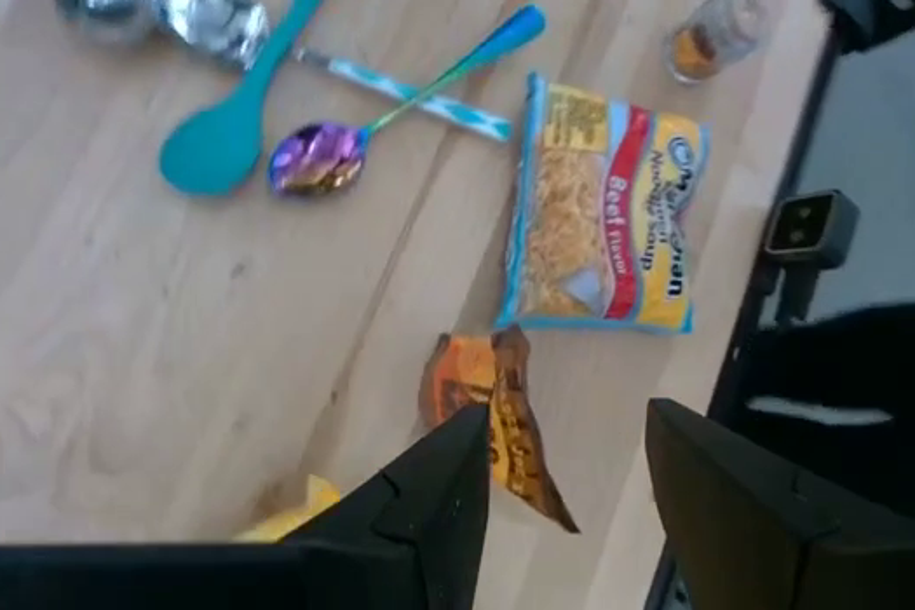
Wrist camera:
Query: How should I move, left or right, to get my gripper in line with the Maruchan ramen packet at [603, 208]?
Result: Right
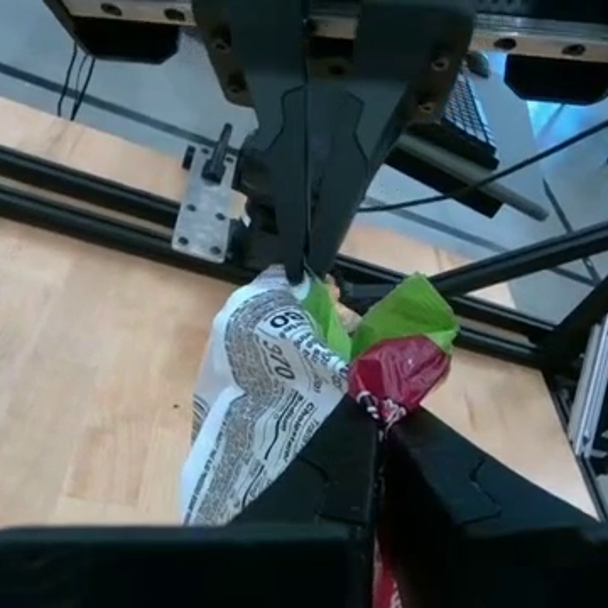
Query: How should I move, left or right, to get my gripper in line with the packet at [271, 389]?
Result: Left
